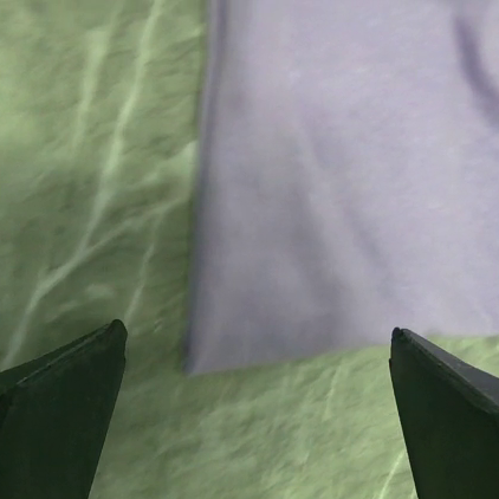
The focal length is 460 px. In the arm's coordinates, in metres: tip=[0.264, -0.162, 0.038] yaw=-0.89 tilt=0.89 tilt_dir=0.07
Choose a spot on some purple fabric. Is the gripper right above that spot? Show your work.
Purple fabric: pixel (410, 170)
Spot straight below the gripper: (214, 316)
Error right in the image ≈ 0.102 m
Error up in the image ≈ 0.055 m
Image right, in the arm's axes = (cos(yaw), sin(yaw)) = (cos(-0.89), sin(-0.89)) = (0.629, -0.777)
Image up, in the arm's axes = (-sin(yaw), cos(yaw)) = (0.777, 0.629)
Move = error right * image right + error up * image up = 0.102 * (0.629, -0.777) + 0.055 * (0.777, 0.629) = (0.107, -0.045) m
New position = tip + move = (0.264, -0.162) + (0.107, -0.045) = (0.371, -0.207) m
Distance to move = sqrt(0.107^2 + (-0.045)^2) = 0.116 m
Lined up (within 0.02 m)? 0.116 >= 0.02, so no
